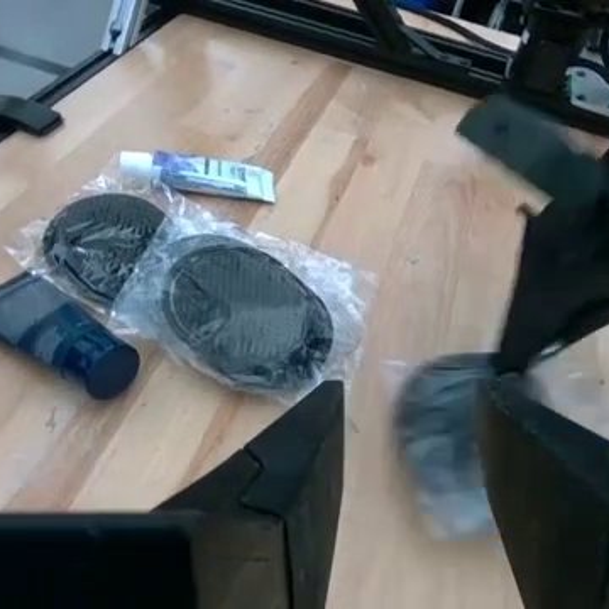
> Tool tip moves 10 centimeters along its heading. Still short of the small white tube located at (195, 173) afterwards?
Yes.
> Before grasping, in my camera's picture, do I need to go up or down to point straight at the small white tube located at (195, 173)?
Up.
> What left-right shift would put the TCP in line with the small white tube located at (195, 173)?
Left by 11.6 centimeters.
